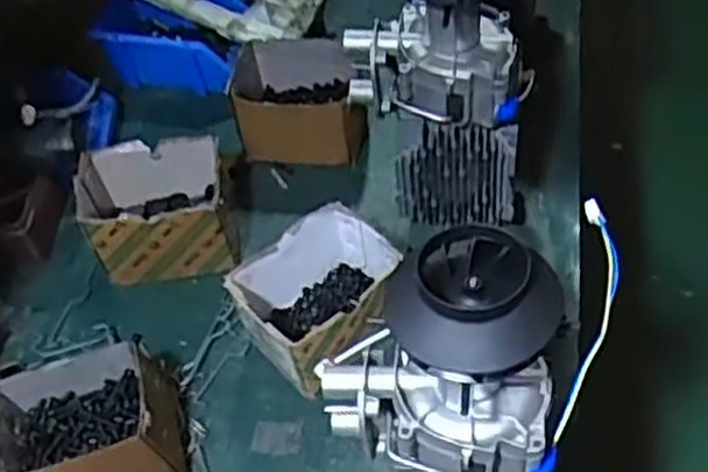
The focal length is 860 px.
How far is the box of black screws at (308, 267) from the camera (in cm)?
83.8
